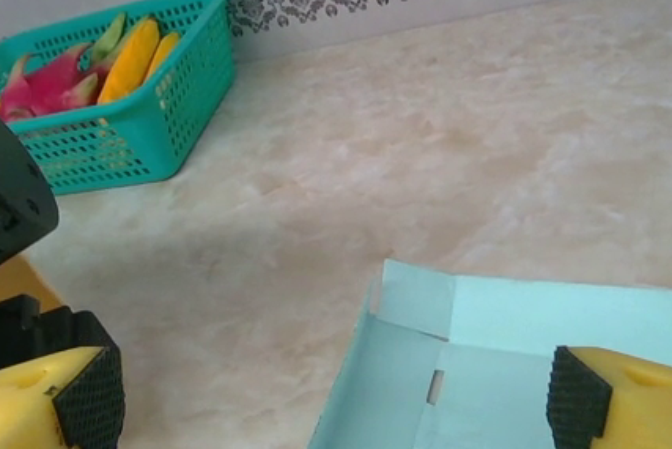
range to the blue sheet at (537,350) (inches): 13
the blue sheet at (537,350) offset left or right (inches; positive means left): -4
